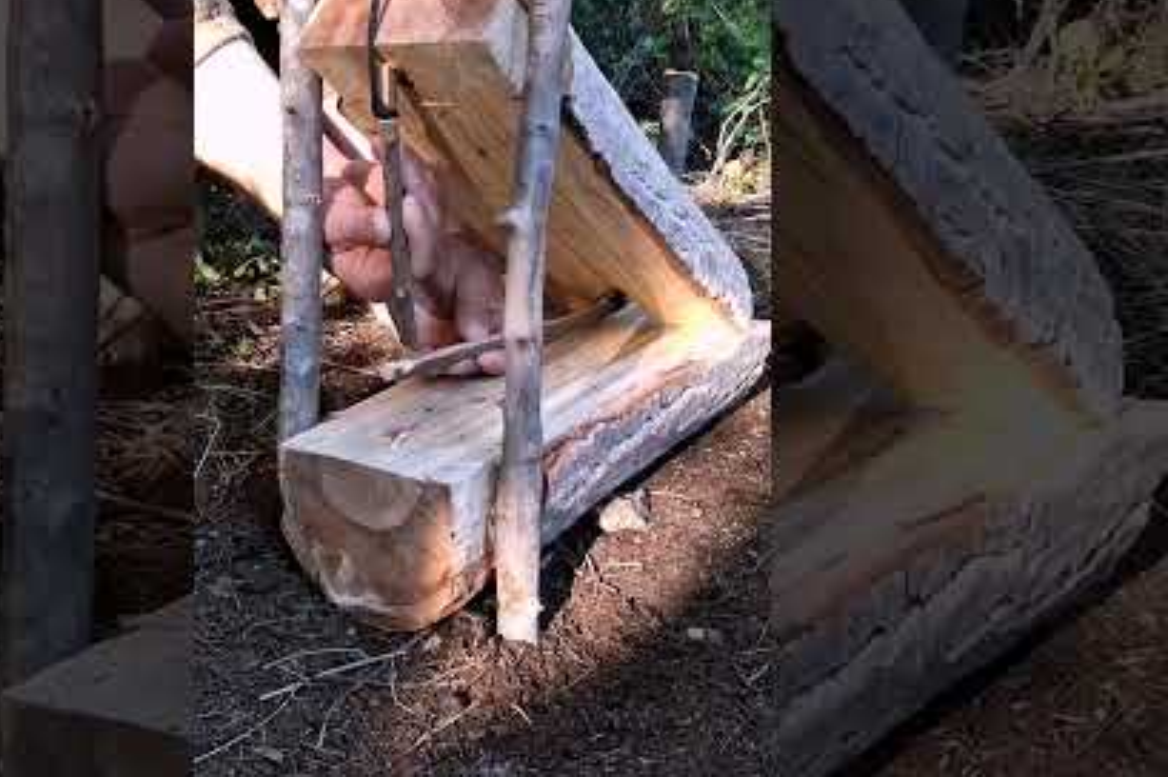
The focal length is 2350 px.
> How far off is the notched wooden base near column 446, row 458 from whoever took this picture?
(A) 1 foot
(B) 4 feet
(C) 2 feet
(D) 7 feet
(B) 4 feet
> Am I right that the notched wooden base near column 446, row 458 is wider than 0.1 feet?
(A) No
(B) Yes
(B) Yes
